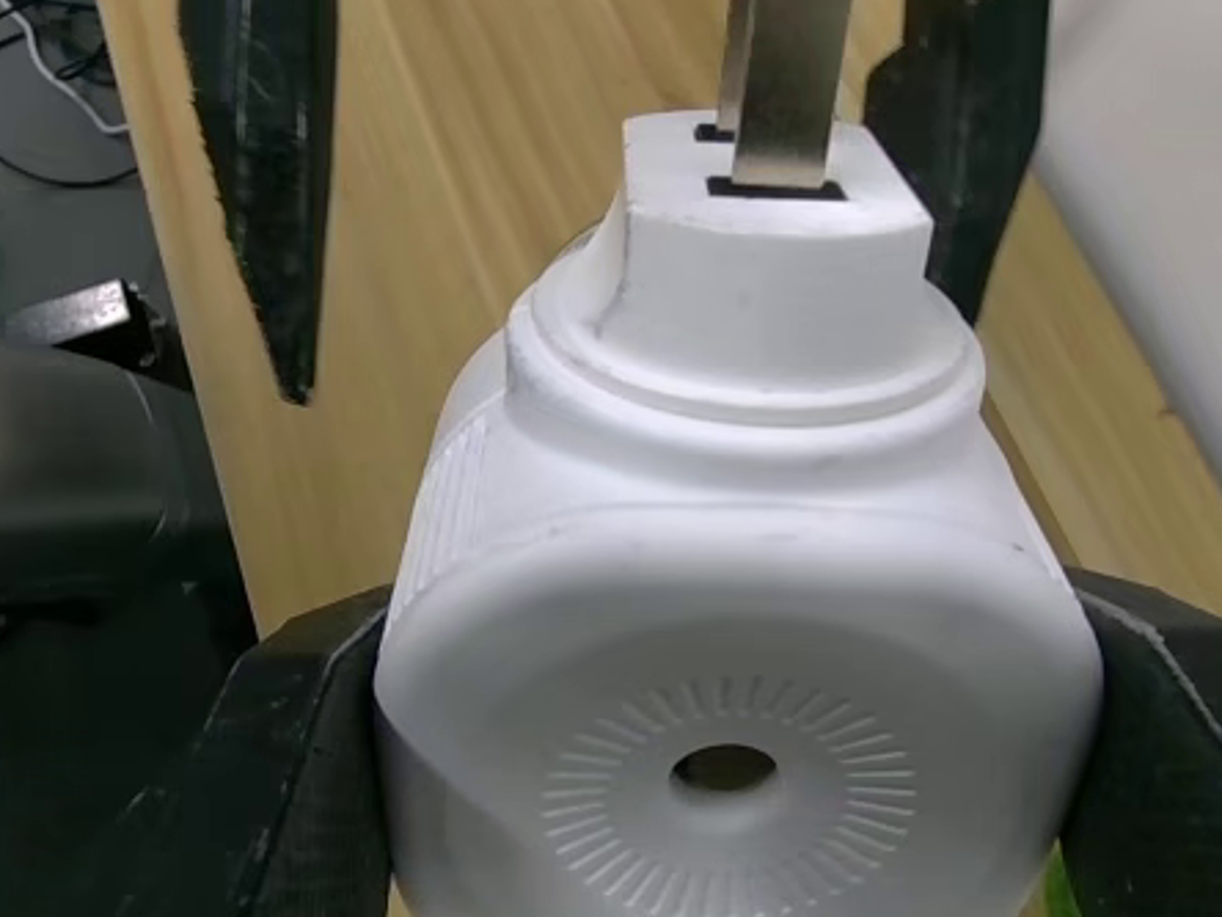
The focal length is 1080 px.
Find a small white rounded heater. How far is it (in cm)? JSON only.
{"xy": [741, 662], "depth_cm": 7.6}
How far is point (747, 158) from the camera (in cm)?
7.8
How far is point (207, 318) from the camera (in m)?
0.359
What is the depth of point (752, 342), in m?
0.072
